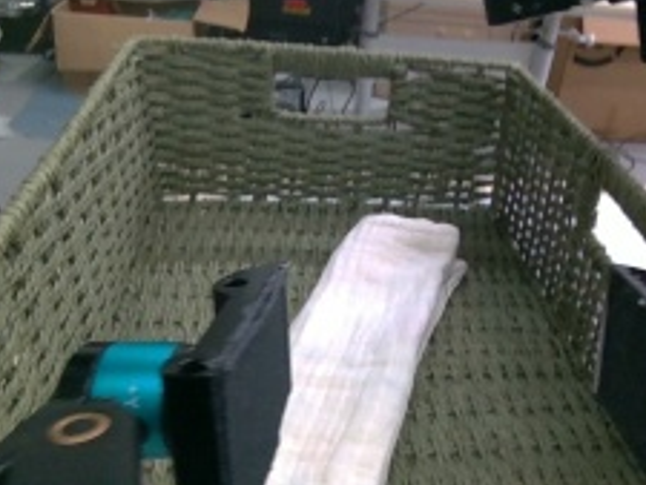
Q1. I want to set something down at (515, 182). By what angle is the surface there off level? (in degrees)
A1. 87 deg

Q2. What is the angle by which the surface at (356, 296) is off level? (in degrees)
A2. 6 deg

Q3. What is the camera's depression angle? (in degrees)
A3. 31 deg

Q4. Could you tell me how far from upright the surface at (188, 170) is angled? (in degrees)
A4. 0 deg

